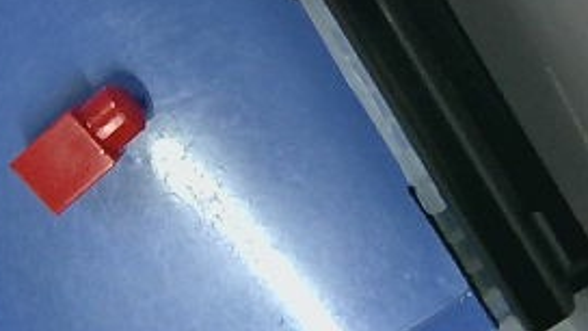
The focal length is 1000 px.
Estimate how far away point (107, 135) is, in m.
0.440
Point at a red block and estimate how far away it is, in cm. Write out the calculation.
Position in the image: (65, 161)
Edge pixels: (35, 189), (133, 99)
Apparent size = sqrt((133 - 35)^2 + (189 - 99)^2) = 133 px
Physical size ≈ 5.8 cm
Depth = focal length * physical size / apparent size = 1000 * 5.8 / 133 = 43.6 cm
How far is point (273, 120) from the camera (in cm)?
46.5
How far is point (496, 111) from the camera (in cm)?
30.0
